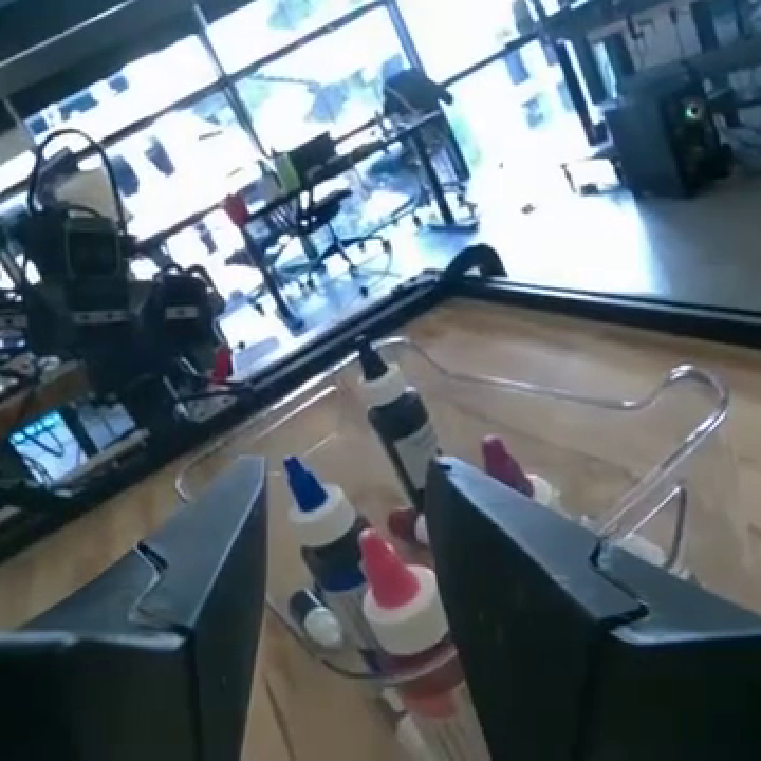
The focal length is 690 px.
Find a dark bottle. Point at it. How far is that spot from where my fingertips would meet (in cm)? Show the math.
Where the fingertips would meet: at (364, 496), depth ≈ 10.9 cm
Dark bottle: at (396, 411), depth ≈ 40.8 cm
Forward = object depth − fingertip depth = 40.8 − 10.9 = 29.9 cm
Right of the fingertips ≈ 4.8 cm
Down from the fingertips ≈ 0.1 cm
Distance = √(forward² + right² + down²) = √(29.9² + 4.8² + 0.1²) = 30.3 cm
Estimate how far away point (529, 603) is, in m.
0.073
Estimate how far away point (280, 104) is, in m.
4.193
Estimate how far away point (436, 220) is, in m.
4.356
